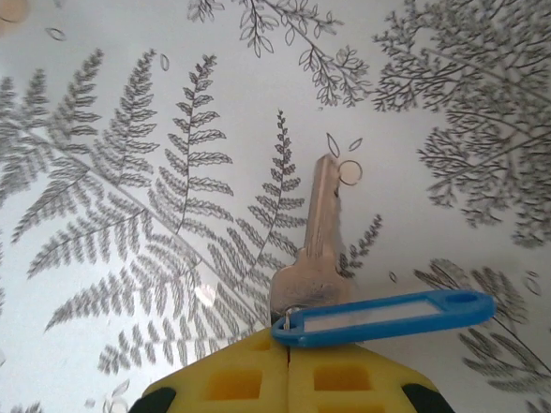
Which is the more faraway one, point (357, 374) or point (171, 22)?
point (171, 22)

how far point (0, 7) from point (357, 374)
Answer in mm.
~156 mm

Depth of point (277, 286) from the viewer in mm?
~109 mm

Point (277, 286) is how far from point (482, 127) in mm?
~76 mm

